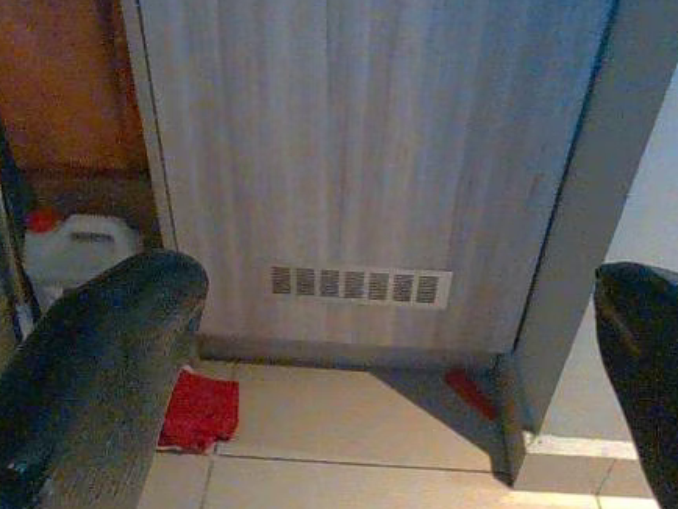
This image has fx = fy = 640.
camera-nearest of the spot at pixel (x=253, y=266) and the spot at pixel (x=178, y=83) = The spot at pixel (x=178, y=83)
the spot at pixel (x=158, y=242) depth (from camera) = 39.3 in
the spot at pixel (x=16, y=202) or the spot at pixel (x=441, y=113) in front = The spot at pixel (x=441, y=113)
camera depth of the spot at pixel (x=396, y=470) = 36.4 in
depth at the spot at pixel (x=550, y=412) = 32.7 in
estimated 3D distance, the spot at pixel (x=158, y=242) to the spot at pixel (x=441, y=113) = 19.6 in
